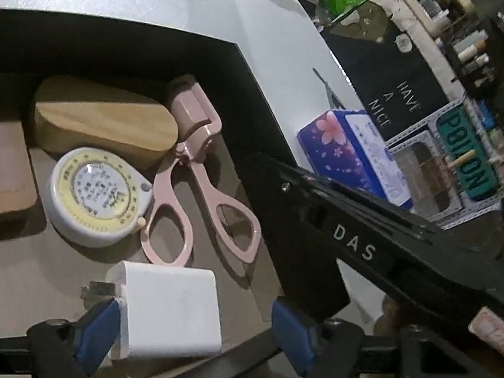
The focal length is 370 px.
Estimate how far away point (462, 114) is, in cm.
109.6
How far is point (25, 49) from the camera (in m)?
0.156
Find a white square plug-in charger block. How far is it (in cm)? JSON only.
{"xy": [168, 311], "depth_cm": 16.8}
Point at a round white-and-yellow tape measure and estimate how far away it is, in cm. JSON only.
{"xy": [96, 197], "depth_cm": 17.9}
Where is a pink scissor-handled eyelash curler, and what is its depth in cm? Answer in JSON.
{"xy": [198, 180], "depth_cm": 22.3}
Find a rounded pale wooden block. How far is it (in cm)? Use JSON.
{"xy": [104, 120], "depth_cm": 19.1}
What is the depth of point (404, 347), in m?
0.079
